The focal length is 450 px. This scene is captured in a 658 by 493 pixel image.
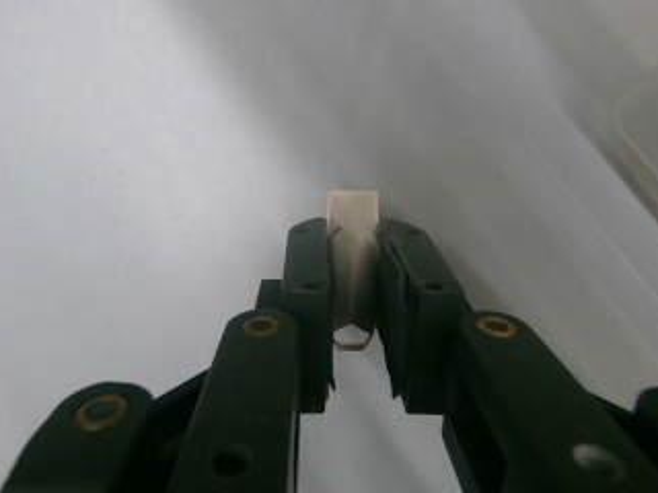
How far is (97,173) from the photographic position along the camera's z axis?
0.443ft

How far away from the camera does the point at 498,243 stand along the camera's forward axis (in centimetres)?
12.8

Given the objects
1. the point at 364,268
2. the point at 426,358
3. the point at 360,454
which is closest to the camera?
the point at 426,358

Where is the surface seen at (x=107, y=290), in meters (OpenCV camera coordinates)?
(-0.066, 0.013, 0.131)

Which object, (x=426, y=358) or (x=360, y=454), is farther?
(x=360, y=454)

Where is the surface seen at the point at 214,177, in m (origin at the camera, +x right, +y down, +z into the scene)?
(-0.034, -0.021, 0.134)

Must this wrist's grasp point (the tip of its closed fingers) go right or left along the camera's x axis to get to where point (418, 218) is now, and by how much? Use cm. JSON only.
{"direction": "right", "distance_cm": 2.0}

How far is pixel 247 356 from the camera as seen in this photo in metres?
0.065

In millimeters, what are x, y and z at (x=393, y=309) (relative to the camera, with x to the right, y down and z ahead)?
(12, 12, 87)

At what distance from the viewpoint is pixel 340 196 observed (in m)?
0.102

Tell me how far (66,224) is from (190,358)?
0.184 ft

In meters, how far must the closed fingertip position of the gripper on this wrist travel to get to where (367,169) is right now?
0.035

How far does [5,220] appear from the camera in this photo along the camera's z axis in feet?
0.441

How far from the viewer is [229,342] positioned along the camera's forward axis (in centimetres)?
6.7

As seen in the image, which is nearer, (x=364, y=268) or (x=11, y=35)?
(x=364, y=268)

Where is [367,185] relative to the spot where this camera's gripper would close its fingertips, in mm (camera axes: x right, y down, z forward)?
(5, -24, 19)

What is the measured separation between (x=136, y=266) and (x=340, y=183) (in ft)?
0.213

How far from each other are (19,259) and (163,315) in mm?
49

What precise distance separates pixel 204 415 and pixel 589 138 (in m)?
0.129

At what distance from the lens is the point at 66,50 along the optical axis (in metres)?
0.140

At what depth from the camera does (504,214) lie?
129mm

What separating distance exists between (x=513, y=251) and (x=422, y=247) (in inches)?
1.88

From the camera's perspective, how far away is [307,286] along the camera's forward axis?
3.14 inches

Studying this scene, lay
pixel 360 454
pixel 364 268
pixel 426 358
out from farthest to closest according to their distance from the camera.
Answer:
1. pixel 360 454
2. pixel 364 268
3. pixel 426 358

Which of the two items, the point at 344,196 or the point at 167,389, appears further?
the point at 167,389

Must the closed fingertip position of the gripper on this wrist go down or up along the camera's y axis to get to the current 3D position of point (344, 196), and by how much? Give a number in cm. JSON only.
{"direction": "up", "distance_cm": 1.8}

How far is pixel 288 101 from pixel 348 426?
9.6 centimetres
